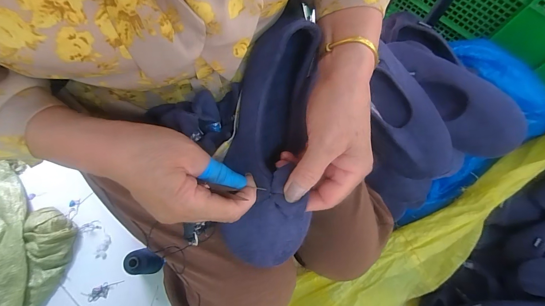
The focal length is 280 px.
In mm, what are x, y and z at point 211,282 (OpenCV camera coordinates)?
(-59, 127, 271)

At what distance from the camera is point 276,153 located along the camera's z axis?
292 millimetres

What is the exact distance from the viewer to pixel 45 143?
0.209m

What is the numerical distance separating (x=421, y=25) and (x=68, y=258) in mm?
965

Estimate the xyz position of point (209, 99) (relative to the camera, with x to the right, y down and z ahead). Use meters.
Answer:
(-0.066, -0.055, 0.288)

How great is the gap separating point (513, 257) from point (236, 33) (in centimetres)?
77.6

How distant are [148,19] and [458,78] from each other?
0.470 meters

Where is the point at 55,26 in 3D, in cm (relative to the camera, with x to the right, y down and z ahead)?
(-12.7, -7.4, 16.4)

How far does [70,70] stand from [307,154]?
180 mm

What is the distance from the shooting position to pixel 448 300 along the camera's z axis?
0.653 m

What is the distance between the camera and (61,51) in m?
0.172

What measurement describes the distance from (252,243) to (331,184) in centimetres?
9.0

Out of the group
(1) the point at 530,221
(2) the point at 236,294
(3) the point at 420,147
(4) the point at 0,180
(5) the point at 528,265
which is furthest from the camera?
(4) the point at 0,180

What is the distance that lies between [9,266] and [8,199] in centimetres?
17.3

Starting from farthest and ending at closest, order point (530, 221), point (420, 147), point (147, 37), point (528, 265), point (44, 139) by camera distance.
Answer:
1. point (530, 221)
2. point (528, 265)
3. point (420, 147)
4. point (44, 139)
5. point (147, 37)

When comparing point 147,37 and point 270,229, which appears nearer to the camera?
point 147,37

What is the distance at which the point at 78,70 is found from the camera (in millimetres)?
192

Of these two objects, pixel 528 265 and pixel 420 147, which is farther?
pixel 528 265

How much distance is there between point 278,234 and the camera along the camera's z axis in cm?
26.2

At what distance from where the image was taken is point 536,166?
0.597m

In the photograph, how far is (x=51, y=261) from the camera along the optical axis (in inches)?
26.99

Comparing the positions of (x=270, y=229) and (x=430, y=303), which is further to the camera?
(x=430, y=303)

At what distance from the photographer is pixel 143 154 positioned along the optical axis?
20.4 cm
